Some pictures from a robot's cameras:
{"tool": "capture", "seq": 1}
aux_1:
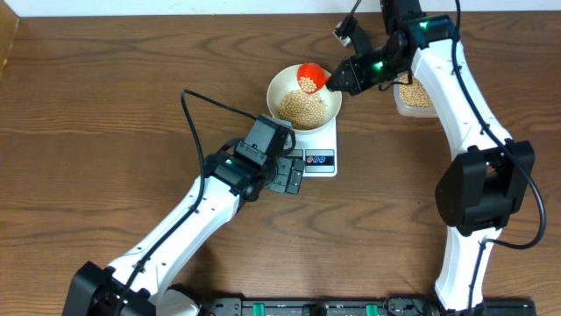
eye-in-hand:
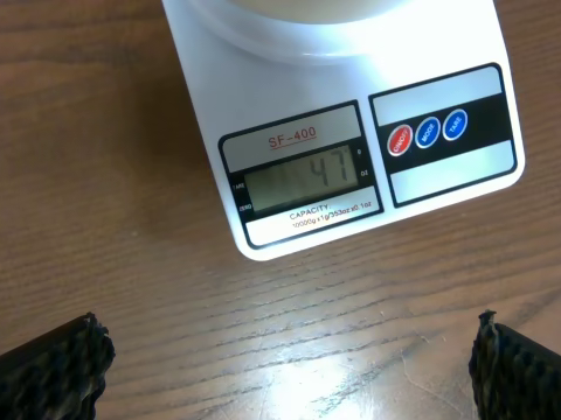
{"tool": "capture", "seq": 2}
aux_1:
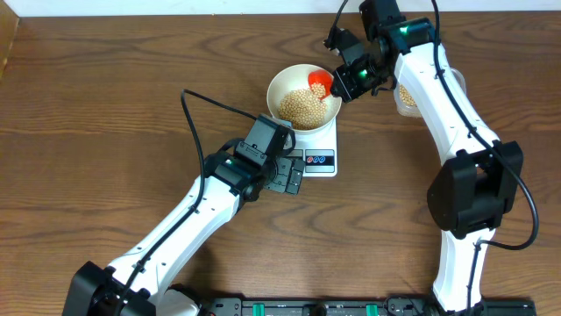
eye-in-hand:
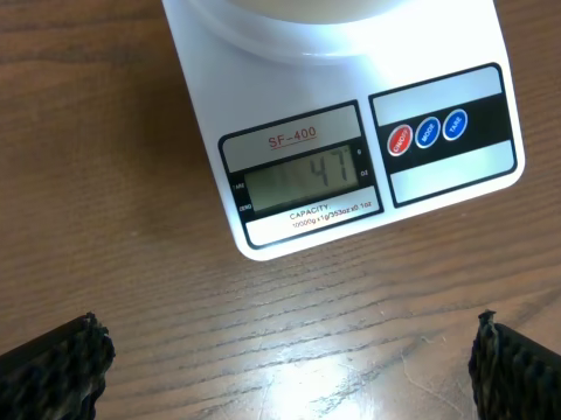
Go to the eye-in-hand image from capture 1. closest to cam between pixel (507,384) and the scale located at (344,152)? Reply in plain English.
Going with pixel (507,384).
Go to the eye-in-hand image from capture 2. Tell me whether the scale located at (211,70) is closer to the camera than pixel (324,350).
Yes
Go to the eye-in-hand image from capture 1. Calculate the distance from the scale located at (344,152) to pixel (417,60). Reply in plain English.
I'd say 6 centimeters.
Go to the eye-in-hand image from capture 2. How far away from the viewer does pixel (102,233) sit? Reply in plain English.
It's about 19 centimeters away.
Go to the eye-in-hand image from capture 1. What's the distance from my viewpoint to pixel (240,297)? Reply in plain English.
I'd say 19 centimeters.
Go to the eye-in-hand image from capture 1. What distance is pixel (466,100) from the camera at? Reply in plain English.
About 18 centimeters from the camera.
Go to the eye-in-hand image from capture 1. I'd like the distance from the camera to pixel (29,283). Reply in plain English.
Its depth is about 19 centimeters.
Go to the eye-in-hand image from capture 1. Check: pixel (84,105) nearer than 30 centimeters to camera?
Yes
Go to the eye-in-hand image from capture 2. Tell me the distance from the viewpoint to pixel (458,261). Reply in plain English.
Close to 20 centimeters.
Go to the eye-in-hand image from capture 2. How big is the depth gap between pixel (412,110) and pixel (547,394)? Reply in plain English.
11 centimeters behind.
